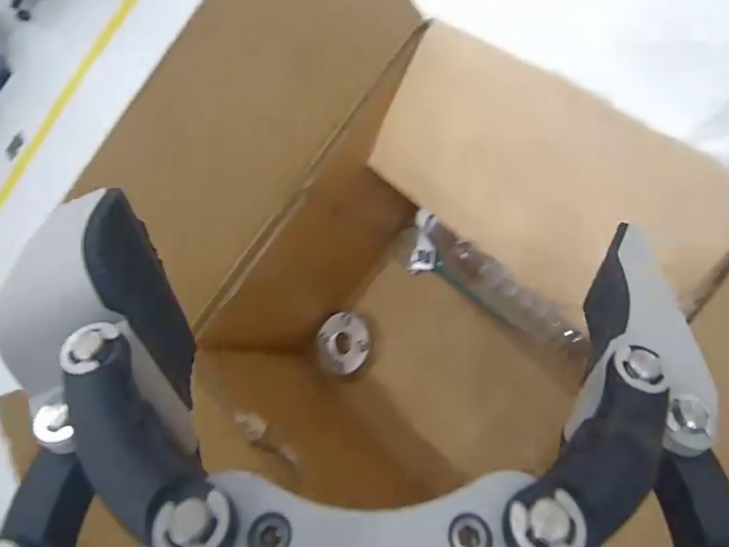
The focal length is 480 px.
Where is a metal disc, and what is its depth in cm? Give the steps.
Position in the image: (342, 341)
Opposite edges: (343, 312), (343, 376)
Span in pixels = 376 − 312 = 64 px
Actual span ≈ 6.0 cm
Distance from the camera = focal length × actual span / span in pixels = 480 × 6.0 / 64 = 45.0 cm
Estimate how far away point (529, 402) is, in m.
0.384
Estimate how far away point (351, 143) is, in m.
0.359
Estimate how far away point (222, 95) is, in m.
0.315
